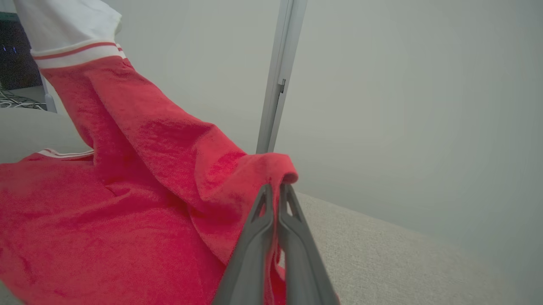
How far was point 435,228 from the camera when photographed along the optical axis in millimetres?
545

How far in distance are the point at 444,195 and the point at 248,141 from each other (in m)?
0.54

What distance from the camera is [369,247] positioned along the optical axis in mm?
293

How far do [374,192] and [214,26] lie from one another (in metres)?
0.61

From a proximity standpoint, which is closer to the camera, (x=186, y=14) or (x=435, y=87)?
(x=435, y=87)

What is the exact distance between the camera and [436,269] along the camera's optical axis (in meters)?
0.28

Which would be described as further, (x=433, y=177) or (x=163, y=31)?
(x=163, y=31)

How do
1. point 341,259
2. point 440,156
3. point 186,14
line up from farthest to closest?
point 186,14, point 440,156, point 341,259

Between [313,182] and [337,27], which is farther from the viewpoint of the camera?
[313,182]

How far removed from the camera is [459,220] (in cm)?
51.6

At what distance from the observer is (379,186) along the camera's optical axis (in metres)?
0.56

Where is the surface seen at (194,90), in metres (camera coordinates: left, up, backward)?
(0.232, 0.238, -0.624)

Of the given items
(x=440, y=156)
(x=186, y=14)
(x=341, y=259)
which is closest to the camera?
(x=341, y=259)

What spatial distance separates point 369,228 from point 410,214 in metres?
0.31

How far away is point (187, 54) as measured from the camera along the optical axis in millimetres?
585

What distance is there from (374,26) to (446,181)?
1.290ft

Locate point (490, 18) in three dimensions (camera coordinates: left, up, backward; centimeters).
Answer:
(-40.9, 28.3, -36.1)

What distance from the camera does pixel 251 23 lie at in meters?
0.51

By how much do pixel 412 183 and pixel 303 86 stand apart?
368 millimetres

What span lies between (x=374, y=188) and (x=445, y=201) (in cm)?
16.8

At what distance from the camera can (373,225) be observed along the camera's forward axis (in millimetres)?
348

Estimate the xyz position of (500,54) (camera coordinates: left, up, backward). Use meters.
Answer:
(-0.441, 0.223, -0.375)

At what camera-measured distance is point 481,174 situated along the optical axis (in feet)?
1.51
